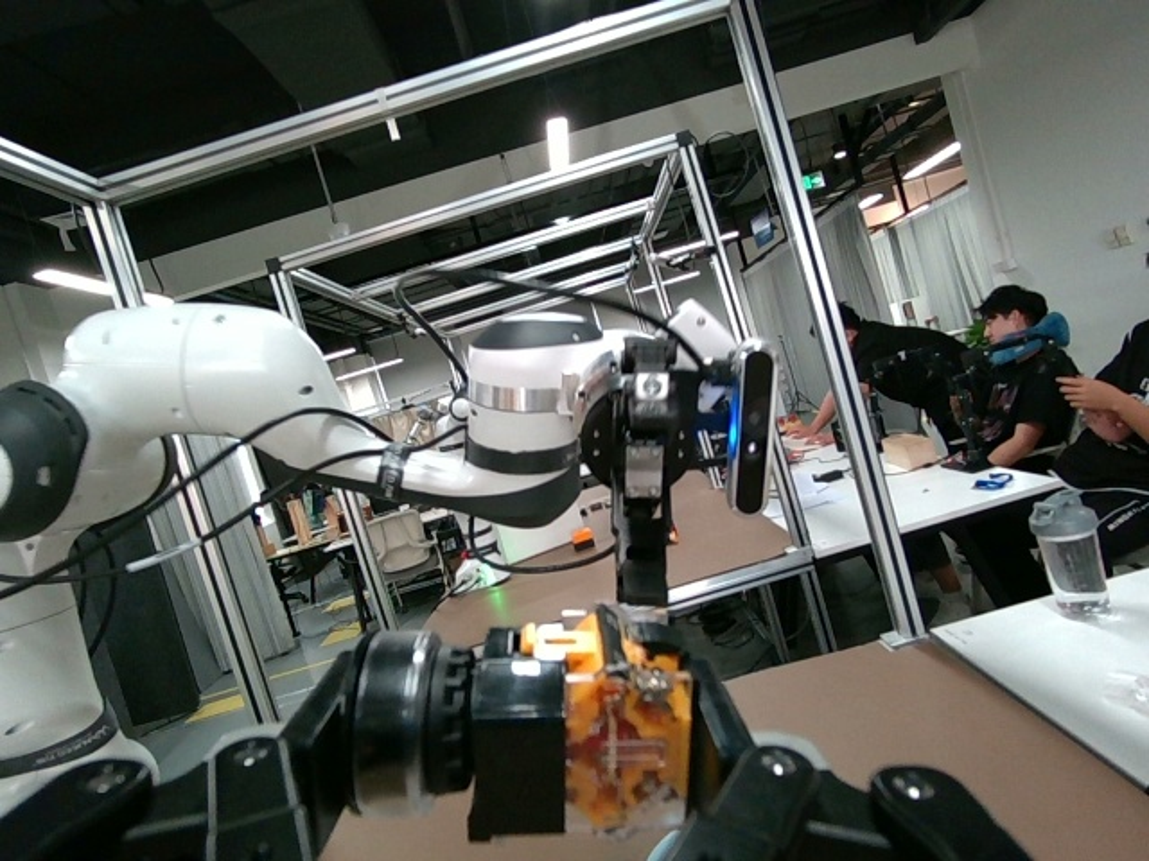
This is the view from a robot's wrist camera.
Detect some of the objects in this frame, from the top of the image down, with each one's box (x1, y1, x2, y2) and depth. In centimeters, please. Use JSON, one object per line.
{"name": "cardboard box", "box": [881, 434, 939, 470], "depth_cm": 259.1}
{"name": "clear plastic water bottle", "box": [1029, 490, 1110, 617], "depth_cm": 112.6}

